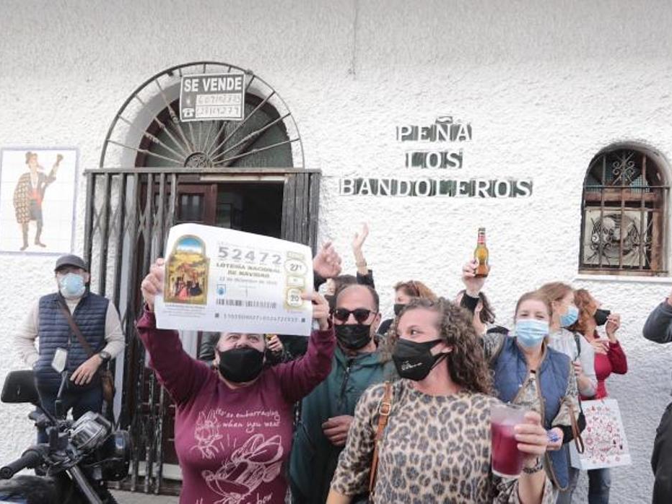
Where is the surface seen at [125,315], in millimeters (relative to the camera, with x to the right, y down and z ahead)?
(-1712, 514, 4995)

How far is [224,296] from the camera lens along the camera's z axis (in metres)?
2.18

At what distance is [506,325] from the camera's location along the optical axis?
4.42 m

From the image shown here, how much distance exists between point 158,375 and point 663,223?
3761mm

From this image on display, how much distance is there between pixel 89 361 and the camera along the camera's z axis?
4276 mm

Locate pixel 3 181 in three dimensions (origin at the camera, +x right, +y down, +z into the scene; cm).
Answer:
(-283, -60, 528)

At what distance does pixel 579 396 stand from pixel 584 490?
111cm

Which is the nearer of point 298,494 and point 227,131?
point 298,494

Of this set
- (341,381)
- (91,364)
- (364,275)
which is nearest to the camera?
(341,381)

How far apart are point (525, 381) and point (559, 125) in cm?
228

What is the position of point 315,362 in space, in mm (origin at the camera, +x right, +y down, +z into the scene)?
(-77, 429, 2354)

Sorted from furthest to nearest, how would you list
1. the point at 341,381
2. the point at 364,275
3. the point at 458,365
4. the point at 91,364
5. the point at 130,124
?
the point at 130,124
the point at 91,364
the point at 364,275
the point at 341,381
the point at 458,365

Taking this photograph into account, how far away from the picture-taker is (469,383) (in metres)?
2.08

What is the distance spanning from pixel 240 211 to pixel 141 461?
2206mm

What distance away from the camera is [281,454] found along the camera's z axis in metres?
2.34

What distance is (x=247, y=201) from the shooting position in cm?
538

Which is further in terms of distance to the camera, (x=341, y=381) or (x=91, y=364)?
(x=91, y=364)

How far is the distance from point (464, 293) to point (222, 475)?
6.10 ft

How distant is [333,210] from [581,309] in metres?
1.93

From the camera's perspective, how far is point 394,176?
4597 mm

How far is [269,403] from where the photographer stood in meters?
2.40

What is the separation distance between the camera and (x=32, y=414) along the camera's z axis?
264 cm

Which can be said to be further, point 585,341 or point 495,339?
point 585,341
